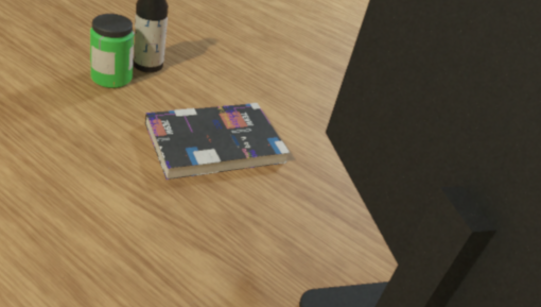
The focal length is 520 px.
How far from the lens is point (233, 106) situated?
3.257 ft

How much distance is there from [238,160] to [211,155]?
4.6 cm

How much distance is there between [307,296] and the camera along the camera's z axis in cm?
71.7

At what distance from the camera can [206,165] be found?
2.820 ft

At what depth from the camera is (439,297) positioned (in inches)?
21.25

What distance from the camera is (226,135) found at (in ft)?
3.023

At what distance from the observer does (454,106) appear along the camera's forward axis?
1.735 feet

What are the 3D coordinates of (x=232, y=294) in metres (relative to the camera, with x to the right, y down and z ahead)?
(-0.051, 0.187, 0.706)

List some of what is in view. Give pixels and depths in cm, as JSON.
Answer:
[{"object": "jar", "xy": [111, 50], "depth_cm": 94.3}, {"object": "bottle", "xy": [151, 26], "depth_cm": 100.0}, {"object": "book", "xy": [213, 139], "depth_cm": 90.5}]

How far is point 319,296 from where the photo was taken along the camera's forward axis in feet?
2.367

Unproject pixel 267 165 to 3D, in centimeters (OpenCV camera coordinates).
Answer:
(-0.6, 2.0, 92.0)

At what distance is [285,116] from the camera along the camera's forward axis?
1.047m
